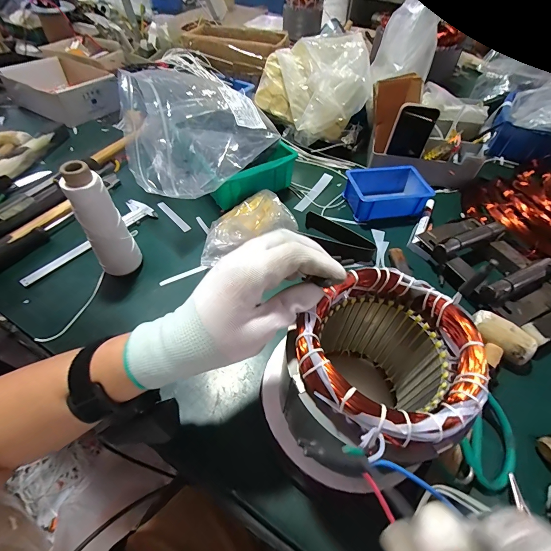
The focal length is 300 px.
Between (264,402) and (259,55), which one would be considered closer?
(264,402)

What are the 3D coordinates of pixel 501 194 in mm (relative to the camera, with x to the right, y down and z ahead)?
(437, -157, 586)

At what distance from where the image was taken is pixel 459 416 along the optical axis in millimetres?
198

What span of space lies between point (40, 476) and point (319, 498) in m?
0.780

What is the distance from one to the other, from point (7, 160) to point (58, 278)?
1.044 feet

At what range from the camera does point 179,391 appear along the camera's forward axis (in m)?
0.368

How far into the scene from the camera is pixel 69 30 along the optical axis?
971 mm

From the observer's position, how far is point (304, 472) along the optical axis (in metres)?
0.309

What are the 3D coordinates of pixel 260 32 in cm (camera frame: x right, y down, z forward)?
(-4.4, -70.3, 87.8)

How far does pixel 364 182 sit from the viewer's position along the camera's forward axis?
624 millimetres

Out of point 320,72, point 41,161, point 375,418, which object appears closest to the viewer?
point 375,418

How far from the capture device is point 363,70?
61.4 centimetres

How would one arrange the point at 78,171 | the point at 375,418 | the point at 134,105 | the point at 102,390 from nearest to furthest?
the point at 375,418 → the point at 102,390 → the point at 78,171 → the point at 134,105

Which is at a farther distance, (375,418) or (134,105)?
(134,105)

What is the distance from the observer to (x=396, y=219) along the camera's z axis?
0.587 m

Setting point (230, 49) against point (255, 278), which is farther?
point (230, 49)

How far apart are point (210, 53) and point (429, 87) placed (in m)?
0.582

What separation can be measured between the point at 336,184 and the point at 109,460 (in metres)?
0.768

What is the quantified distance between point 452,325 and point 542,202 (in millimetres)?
550

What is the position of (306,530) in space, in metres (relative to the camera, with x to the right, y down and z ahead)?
(0.029, 0.243, 0.289)

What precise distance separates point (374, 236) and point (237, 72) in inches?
24.99

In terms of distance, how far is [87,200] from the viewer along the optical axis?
0.357 metres

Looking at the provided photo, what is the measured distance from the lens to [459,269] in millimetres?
482
